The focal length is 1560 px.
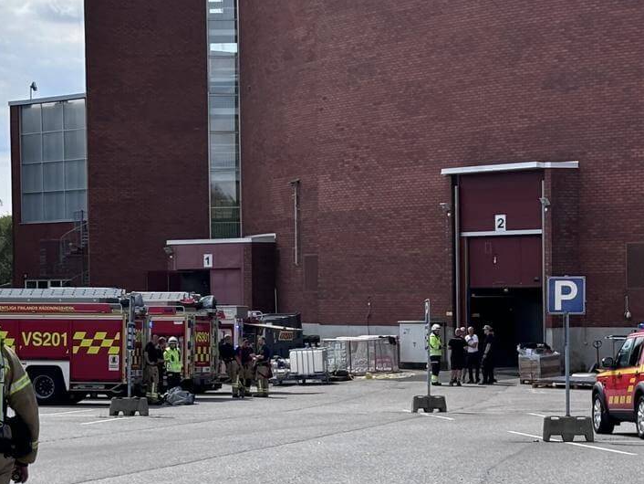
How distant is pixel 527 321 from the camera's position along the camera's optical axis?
54841 mm

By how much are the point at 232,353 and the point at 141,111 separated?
1209 inches

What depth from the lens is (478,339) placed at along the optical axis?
4985cm

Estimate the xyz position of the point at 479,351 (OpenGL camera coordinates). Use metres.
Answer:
(5.02, -3.47, -49.72)

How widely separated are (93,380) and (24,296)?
2666 mm

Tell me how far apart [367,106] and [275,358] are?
10.0 metres

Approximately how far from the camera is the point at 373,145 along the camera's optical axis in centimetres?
5575

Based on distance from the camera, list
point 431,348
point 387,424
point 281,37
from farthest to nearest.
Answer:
point 281,37
point 431,348
point 387,424

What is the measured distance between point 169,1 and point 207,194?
8.92 metres

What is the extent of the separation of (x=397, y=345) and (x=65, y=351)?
1929 cm

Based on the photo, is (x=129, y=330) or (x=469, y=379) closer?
(x=129, y=330)

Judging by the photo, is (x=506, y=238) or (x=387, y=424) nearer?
(x=387, y=424)

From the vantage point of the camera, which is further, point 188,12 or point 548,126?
point 188,12

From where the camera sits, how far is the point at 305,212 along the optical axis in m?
60.9

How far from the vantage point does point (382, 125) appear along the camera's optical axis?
5541cm

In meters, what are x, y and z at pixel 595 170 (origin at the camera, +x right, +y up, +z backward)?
(8.65, 2.27, -49.38)

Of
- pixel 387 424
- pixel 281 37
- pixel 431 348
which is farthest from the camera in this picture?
pixel 281 37

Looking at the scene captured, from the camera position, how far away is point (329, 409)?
34.9 m

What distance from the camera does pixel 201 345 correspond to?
42853 millimetres

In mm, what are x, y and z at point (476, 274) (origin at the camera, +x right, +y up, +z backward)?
(5195, -1088, -52415)

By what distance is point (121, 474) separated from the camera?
60.3ft

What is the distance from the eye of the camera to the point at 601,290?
4943 cm

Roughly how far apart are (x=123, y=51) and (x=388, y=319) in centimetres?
2260
